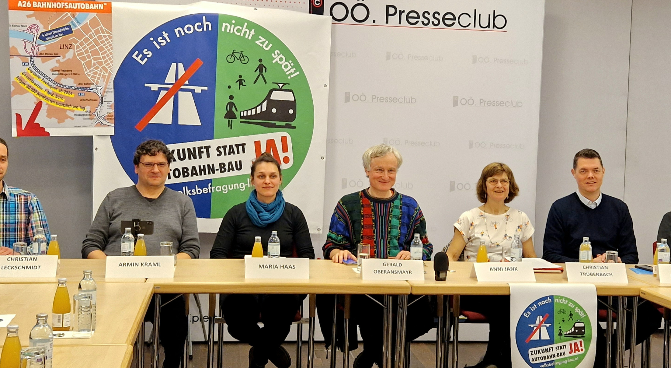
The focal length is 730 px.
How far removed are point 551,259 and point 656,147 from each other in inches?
70.0

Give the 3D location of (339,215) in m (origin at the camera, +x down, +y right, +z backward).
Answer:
(0.16, 0.02, -3.82)

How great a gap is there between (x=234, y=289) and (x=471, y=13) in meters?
2.79

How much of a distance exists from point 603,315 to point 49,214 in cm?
346

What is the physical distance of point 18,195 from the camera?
3.78 meters

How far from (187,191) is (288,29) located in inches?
48.1

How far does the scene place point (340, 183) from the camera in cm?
491

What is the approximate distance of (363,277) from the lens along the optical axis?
10.1ft

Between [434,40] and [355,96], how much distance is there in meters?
0.65

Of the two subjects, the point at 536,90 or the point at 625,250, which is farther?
the point at 536,90

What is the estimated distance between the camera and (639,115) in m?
5.16

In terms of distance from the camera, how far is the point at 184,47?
184 inches

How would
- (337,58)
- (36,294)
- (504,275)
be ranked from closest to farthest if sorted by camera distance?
(36,294)
(504,275)
(337,58)

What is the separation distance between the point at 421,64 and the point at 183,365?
248 centimetres

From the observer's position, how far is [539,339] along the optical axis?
3076mm

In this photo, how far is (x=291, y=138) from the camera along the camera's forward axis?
4.77m

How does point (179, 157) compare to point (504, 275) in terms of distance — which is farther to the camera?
point (179, 157)

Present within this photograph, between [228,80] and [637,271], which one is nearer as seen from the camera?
[637,271]

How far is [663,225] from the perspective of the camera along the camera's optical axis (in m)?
3.96

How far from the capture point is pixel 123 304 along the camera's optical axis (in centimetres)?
250

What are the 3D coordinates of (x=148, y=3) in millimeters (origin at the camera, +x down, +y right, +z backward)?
(-1133, -1174, -4675)

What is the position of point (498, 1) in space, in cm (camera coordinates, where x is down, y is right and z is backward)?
(-122, 109, -485)

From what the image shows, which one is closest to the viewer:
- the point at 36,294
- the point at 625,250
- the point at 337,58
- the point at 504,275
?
the point at 36,294
